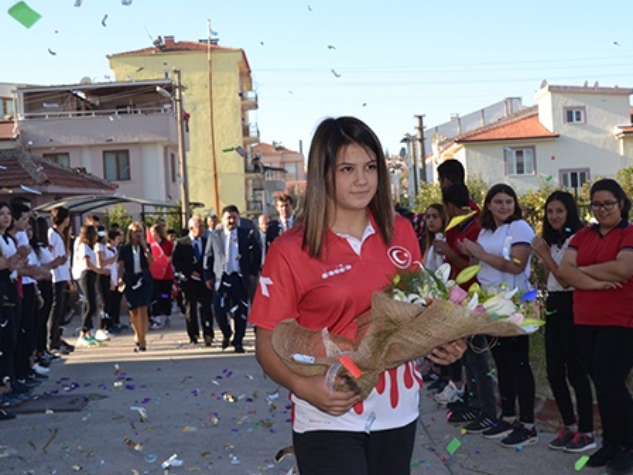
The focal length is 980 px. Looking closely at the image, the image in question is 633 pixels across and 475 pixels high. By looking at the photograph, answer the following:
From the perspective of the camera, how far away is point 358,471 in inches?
138

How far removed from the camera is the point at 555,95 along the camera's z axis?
59.4 meters

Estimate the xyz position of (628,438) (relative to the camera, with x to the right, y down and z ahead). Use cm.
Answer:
(203, 131, 631)

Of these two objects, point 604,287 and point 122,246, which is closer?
point 604,287

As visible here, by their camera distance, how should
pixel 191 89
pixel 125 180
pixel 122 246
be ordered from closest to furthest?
pixel 122 246 < pixel 125 180 < pixel 191 89

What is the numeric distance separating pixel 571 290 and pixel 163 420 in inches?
156

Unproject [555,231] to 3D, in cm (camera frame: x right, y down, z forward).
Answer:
(180, -5, 729)

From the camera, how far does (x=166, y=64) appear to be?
223 ft

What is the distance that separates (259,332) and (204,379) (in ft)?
26.0

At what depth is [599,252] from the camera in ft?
20.6

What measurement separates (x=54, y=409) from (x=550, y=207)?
5.23 metres

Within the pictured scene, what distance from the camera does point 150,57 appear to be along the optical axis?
68.1m

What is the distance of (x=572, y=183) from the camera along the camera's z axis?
58.2 meters

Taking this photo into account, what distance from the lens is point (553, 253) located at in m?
7.34

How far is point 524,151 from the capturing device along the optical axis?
60210 mm

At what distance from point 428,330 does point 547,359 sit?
409 cm

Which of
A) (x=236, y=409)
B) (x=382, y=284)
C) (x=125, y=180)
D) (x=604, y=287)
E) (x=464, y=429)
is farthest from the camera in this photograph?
(x=125, y=180)

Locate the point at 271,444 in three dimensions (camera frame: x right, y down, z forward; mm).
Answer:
(-350, 1634, 7772)

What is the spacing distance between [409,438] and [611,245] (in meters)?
3.10

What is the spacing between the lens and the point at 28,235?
12101mm

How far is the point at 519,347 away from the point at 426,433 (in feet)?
3.88

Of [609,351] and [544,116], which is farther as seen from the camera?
[544,116]

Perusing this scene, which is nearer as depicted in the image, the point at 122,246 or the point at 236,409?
the point at 236,409
